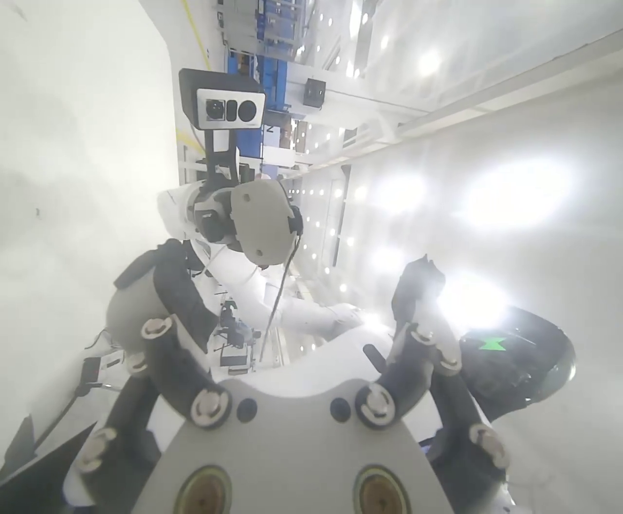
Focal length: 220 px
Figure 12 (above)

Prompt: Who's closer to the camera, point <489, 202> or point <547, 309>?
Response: Point <547, 309>

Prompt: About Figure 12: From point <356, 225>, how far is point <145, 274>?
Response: About 5.17 m

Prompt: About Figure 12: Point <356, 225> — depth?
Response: About 5.02 m

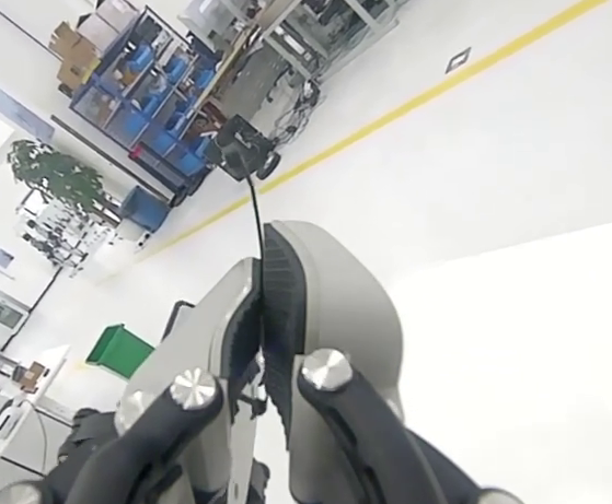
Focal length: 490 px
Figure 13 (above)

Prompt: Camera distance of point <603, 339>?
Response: About 0.40 m

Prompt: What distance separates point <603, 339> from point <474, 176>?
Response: About 1.55 m

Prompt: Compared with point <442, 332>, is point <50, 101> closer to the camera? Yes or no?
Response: No

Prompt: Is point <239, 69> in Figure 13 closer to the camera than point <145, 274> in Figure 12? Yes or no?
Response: No

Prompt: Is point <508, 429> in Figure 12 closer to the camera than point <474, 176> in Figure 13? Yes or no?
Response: No

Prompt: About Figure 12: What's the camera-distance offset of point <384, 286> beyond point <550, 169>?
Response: About 2.28 m

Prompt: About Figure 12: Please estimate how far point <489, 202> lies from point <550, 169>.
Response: About 0.48 m

